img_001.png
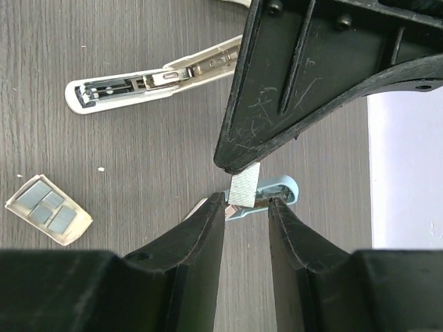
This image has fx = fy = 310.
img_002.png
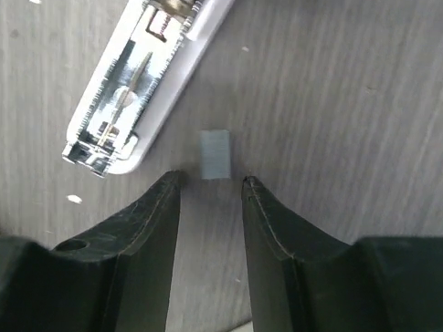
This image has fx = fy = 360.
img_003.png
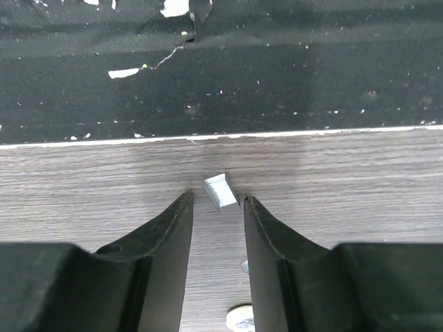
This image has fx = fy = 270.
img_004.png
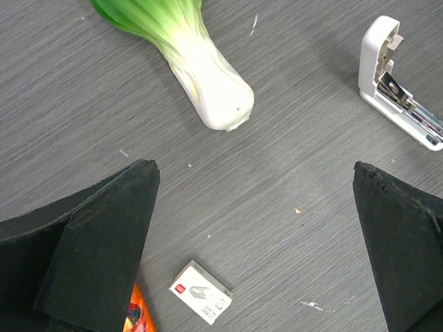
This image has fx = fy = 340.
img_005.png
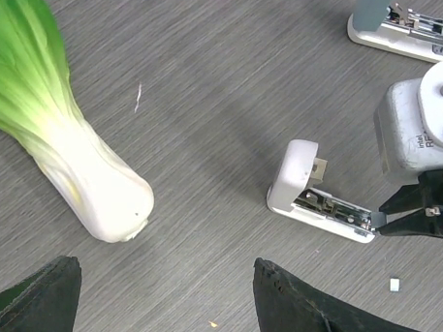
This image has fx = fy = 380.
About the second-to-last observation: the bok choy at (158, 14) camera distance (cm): 28.7
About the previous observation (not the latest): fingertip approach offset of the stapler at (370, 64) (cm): 13.2
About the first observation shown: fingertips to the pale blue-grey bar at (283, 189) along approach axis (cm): 9.0
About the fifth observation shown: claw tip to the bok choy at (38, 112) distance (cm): 14.9
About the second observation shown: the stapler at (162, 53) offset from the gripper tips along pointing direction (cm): 0.9
